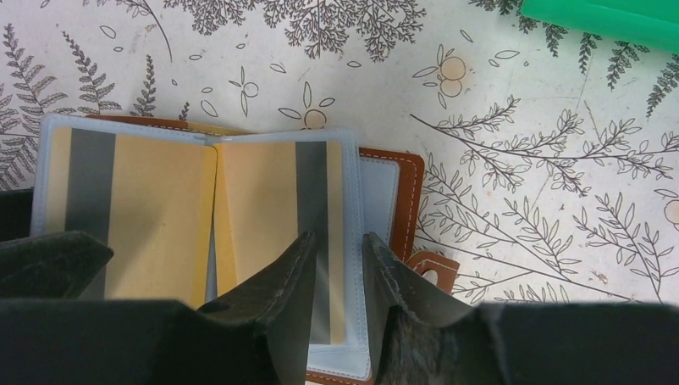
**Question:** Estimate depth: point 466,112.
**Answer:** ~5.9 in.

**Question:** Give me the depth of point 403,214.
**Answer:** ~6.1 in.

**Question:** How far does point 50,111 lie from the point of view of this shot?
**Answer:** ~6.7 in.

